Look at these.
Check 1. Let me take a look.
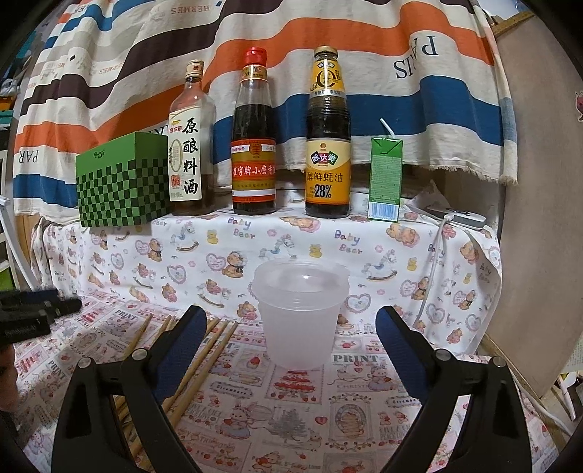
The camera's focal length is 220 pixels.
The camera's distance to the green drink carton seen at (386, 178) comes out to 250 mm.
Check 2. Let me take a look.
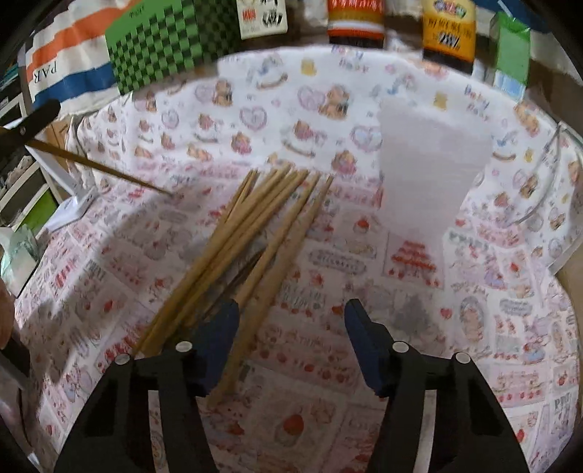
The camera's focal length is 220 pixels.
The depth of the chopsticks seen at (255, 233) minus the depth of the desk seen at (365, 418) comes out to 99 mm.
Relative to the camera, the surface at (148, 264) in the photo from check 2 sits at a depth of 173 mm.
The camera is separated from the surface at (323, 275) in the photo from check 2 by 158 mm.
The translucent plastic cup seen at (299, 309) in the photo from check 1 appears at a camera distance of 180 mm.
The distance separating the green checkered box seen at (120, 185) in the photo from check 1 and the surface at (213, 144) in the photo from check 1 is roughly 154 mm.
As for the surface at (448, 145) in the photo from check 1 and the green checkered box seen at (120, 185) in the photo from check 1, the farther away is the green checkered box seen at (120, 185) in the photo from check 1.
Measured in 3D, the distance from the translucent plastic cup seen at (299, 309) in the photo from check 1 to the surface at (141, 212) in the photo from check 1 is 248 mm.
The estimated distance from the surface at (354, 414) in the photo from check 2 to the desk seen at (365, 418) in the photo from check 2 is 6 mm.
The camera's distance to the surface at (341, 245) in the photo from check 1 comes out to 264 mm.
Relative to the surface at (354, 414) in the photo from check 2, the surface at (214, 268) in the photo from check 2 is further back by 67 mm.
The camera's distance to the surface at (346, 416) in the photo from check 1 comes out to 153 mm.
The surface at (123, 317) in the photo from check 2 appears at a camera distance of 137 mm.
